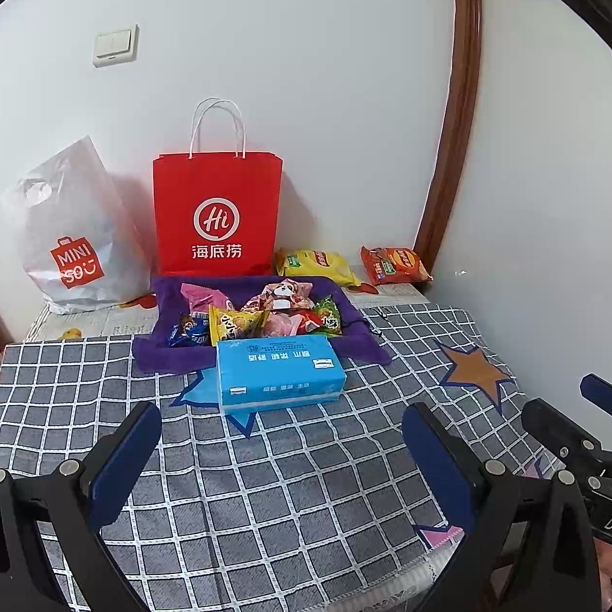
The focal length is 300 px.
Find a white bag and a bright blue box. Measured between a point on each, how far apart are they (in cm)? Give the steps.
White bag: at (79, 250), depth ≈ 42.3 cm
Bright blue box: at (285, 371), depth ≈ 35.3 cm
Gap across the image ≈ 40.5 cm
Depth gap = 42.3 - 35.3 = 7.0 cm
Straight-line distance = √(gap across the image² + depth gap²) = √(40.5² + 7.0²) = 41.1 cm
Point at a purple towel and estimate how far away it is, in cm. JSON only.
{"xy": [151, 352], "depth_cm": 38.0}
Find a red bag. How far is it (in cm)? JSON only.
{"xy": [215, 204], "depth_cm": 49.6}
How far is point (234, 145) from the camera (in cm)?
51.9
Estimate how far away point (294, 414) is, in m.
0.368
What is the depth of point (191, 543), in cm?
21.6
